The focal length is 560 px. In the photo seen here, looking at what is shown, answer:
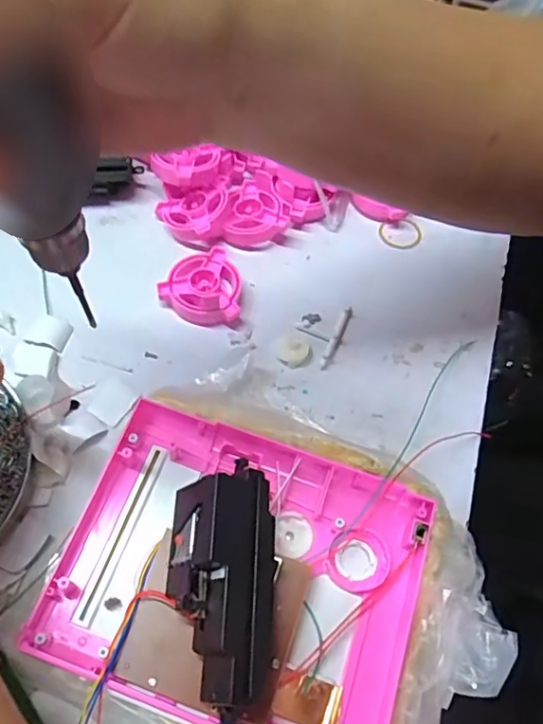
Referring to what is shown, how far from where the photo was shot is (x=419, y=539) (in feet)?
0.887

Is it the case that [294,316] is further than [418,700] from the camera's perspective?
Yes

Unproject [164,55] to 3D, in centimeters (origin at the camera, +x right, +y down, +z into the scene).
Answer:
(-2.8, -7.8, 14.9)

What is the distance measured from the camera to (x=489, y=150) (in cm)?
24.5

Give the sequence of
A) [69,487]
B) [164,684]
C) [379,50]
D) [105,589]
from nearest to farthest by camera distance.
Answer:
1. [379,50]
2. [164,684]
3. [105,589]
4. [69,487]

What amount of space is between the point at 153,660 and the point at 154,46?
0.231 m

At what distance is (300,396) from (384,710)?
0.177 metres

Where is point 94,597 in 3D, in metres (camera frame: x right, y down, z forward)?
(-0.084, 0.112, 0.255)

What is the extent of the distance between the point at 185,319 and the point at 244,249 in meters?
0.075

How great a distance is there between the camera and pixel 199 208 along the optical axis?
1.294 ft

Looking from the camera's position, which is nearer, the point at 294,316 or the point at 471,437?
the point at 471,437

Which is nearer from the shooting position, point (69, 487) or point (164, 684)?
point (164, 684)

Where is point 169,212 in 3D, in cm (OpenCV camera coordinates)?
(-7.3, -10.5, 40.3)

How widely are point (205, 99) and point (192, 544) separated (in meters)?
0.173

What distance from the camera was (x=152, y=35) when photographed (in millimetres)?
144

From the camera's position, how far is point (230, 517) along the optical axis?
240 mm

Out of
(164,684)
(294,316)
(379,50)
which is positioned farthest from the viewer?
(294,316)

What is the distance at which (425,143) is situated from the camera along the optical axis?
0.233m

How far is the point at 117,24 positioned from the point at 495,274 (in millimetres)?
345

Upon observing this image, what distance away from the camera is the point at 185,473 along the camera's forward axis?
28.8 centimetres

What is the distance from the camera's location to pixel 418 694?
9.54 inches

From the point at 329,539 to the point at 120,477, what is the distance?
111 mm

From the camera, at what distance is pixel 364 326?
0.386 m
